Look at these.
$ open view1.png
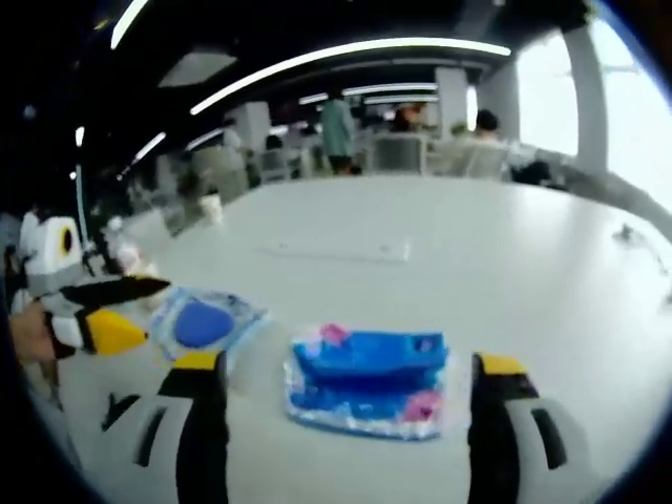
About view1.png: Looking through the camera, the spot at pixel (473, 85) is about 349.8 cm away.
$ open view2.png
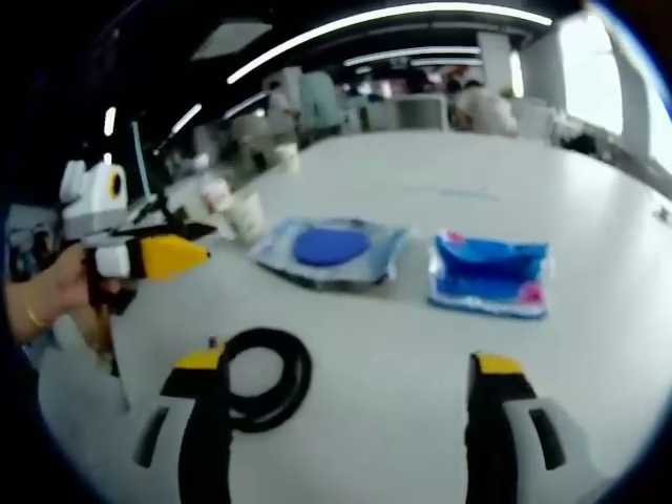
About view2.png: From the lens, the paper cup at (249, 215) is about 32.9 cm away.
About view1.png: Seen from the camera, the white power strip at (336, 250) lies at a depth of 38.3 cm.
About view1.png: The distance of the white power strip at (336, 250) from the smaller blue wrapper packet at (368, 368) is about 24.6 cm.
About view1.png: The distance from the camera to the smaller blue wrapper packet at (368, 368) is 15.9 cm.
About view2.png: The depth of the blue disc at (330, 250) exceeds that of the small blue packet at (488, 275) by 8.9 cm.
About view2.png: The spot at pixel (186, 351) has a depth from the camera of 21.2 cm.
